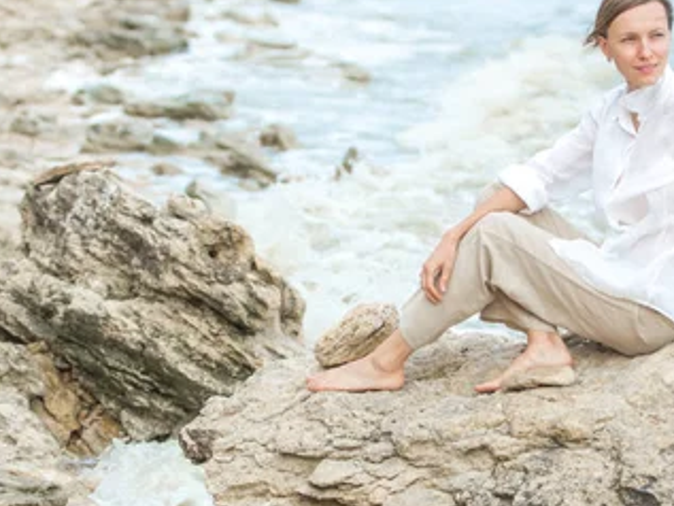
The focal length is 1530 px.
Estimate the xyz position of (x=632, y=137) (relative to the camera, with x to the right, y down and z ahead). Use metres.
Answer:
(0.99, -0.39, 5.07)

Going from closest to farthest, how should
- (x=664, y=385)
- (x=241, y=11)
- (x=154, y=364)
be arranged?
(x=664, y=385), (x=154, y=364), (x=241, y=11)

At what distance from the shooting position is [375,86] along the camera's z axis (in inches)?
604

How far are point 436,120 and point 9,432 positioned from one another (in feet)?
26.4

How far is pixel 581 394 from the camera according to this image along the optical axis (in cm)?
485

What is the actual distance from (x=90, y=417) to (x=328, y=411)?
217cm

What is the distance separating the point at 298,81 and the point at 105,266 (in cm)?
850

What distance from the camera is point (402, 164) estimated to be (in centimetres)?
1225

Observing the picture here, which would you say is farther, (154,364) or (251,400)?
(154,364)

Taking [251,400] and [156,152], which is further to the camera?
[156,152]

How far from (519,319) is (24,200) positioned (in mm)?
3149

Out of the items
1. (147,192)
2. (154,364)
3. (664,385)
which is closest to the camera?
(664,385)

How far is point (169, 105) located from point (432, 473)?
346 inches

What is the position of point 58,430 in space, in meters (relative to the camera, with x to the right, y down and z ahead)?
(-1.22, 0.78, 6.84)

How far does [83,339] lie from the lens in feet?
22.6

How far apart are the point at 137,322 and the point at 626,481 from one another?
9.71ft

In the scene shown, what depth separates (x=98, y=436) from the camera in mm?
6889

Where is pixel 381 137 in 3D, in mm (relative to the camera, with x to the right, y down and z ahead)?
(387, -1004, 13286)

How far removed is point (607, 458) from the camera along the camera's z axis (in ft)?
14.9

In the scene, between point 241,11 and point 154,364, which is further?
point 241,11

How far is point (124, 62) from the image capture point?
15.2 meters

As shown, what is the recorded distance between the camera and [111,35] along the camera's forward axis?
15787 millimetres

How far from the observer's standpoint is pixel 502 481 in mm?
4616
